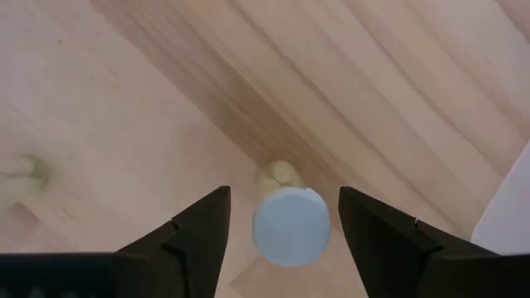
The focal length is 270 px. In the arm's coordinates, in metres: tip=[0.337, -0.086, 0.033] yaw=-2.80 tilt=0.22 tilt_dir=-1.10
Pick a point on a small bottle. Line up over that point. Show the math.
Small bottle: at (290, 222)
Going straight down, the gripper lands at: (288, 196)
Gap right in the image ≈ -0.001 m
Gap up in the image ≈ -0.002 m
Image right, in the arm's axes = (cos(yaw), sin(yaw)) = (cos(-2.80), sin(-2.80)) = (-0.942, -0.335)
Image up, in the arm's axes = (-sin(yaw), cos(yaw)) = (0.335, -0.942)
Move = gap right · image right + gap up · image up = -0.001 · (-0.942, -0.335) + (-0.002) · (0.335, -0.942) = (0.000, 0.002) m
Goal = tip + move = (0.337, -0.086) + (0.000, 0.002) = (0.337, -0.084) m
Length of the move = √(0.000² + 0.002²) = 0.002 m
Lined up before the move (within 0.02 m)? 0.002 < 0.02, so yes
